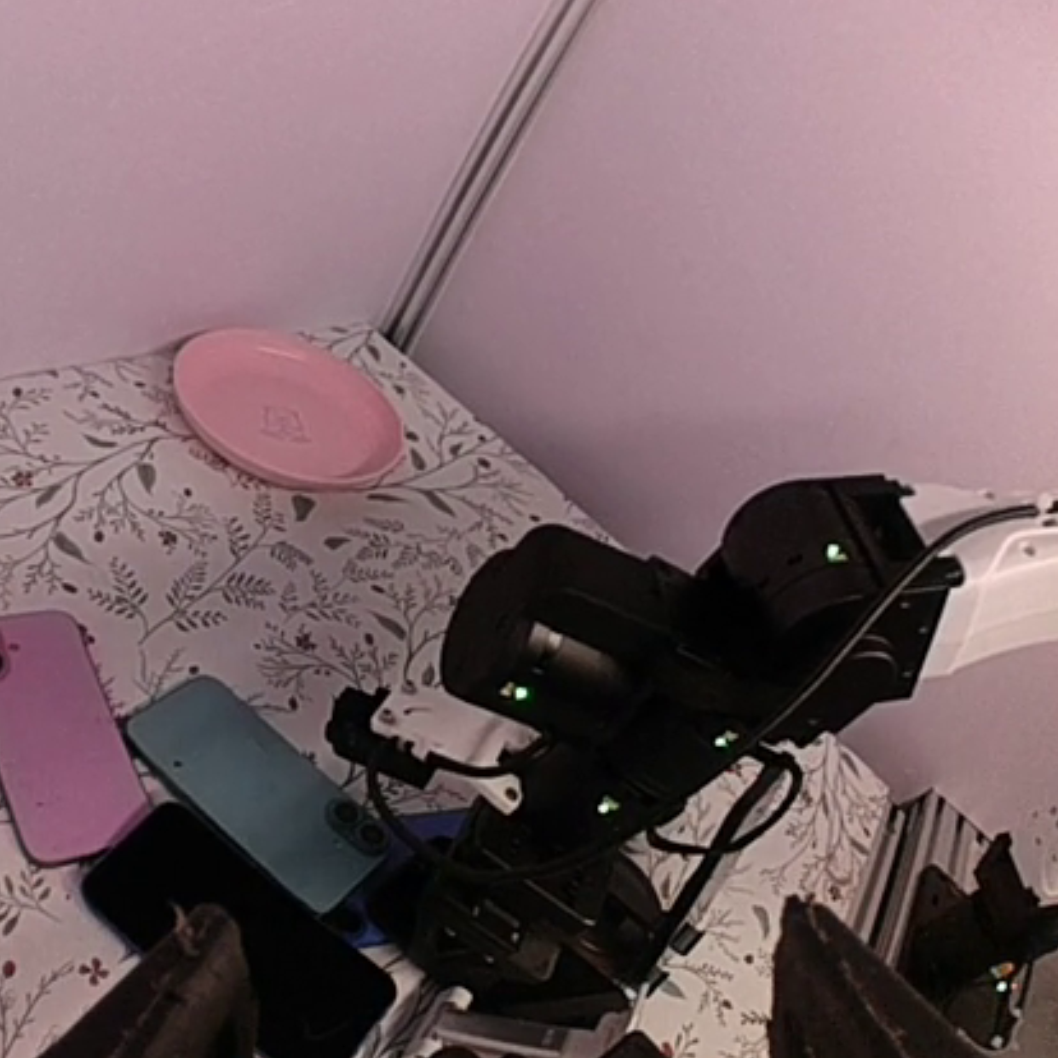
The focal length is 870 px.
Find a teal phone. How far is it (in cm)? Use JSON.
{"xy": [218, 755], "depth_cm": 42.7}
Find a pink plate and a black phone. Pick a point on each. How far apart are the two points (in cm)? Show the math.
Pink plate: at (274, 402), depth ≈ 70.1 cm
Black phone: at (320, 995), depth ≈ 35.1 cm
Difference in the image plane ≈ 33.0 cm
Depth difference = 70.1 - 35.1 = 35.0 cm
Distance = sqrt(difference in the image plane^2 + depth difference^2) = sqrt(33.0^2 + 35.0^2) = 48.1 cm
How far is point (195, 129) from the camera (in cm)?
55.1
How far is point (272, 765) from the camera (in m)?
0.437
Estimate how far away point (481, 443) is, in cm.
83.0
